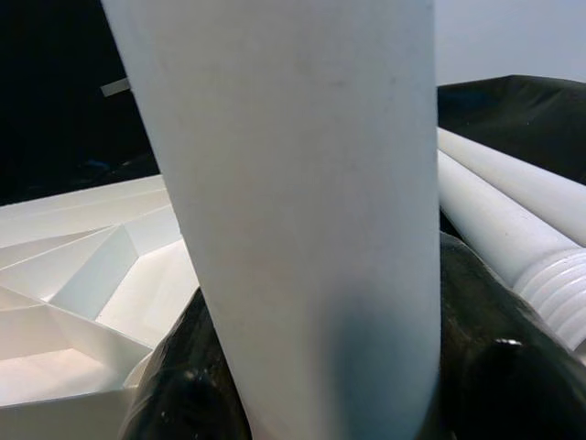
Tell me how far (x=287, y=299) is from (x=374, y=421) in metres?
0.024

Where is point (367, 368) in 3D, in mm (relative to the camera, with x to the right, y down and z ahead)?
(11, 22, 54)

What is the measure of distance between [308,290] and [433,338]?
2.1cm

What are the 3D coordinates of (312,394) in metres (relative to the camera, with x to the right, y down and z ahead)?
(0.003, 0.027, 0.056)

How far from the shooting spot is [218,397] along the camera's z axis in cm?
5.5

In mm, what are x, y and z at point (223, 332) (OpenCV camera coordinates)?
(-11, 18, 57)

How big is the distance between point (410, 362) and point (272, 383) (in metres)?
0.021

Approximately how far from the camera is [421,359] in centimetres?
5.5

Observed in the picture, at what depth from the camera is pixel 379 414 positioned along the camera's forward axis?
0.056 metres

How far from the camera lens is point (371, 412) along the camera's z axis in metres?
0.056

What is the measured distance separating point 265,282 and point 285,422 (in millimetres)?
24

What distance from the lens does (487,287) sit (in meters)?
0.060

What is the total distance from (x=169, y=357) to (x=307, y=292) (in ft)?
0.082

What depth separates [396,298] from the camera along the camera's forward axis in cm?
5.2

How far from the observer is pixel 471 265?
0.216 feet

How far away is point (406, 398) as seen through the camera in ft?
0.184

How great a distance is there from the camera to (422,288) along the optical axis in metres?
0.054
